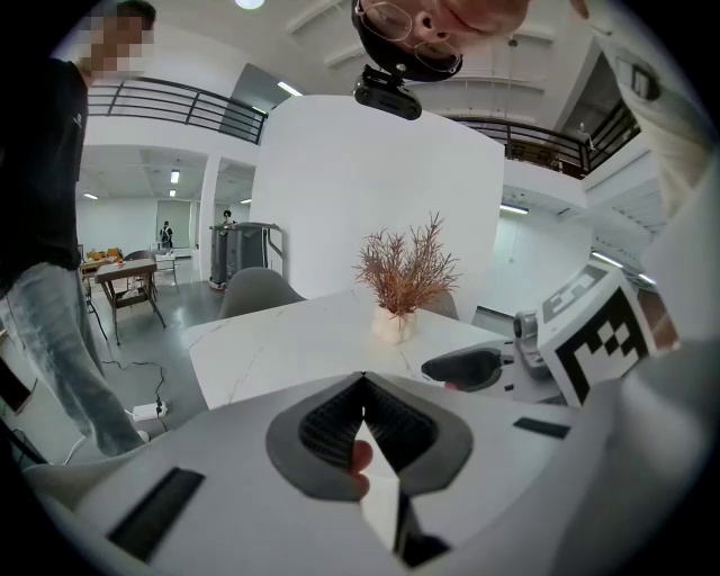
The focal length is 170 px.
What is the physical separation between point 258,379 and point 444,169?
67.43 inches

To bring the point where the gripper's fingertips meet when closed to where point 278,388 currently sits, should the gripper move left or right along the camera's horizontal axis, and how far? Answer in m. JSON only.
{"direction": "left", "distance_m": 0.129}

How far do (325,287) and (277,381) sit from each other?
188.2 centimetres

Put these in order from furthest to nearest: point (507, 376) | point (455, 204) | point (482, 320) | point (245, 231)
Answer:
point (482, 320) → point (245, 231) → point (455, 204) → point (507, 376)

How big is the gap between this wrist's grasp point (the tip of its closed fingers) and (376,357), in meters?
0.246

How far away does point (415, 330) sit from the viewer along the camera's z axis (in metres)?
0.483

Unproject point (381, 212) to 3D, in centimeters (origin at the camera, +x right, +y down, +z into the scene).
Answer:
(21.1, -72.0, 153.4)

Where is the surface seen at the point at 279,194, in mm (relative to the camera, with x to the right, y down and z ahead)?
(-1282, -1492, 2365)

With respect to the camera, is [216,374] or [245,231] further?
[245,231]

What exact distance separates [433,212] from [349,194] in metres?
0.917

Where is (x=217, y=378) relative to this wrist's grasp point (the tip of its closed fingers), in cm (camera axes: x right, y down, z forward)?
(-22.6, 8.7, 8.6)

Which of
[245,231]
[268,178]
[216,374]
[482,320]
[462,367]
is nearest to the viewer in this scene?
[462,367]

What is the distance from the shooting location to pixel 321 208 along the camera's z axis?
1.937 m

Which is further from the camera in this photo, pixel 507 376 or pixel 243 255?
pixel 243 255

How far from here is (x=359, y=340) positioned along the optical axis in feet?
1.281

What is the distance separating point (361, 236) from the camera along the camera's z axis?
1.698 m

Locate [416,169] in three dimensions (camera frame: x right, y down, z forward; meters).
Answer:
(0.504, -1.048, 1.285)

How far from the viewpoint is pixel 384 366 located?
0.312 meters

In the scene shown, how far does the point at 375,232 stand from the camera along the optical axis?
5.284 ft

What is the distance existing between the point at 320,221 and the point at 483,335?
1.995 m

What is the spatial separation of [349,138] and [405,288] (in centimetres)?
211.6

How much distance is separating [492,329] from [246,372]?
3.664 metres

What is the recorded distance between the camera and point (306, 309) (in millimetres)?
502

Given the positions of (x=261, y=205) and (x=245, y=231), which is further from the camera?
(x=261, y=205)

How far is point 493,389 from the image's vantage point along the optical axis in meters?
0.101

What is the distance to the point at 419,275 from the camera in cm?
33.6

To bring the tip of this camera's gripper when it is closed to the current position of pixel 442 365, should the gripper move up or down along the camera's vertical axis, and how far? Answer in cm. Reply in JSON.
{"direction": "down", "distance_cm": 3.8}
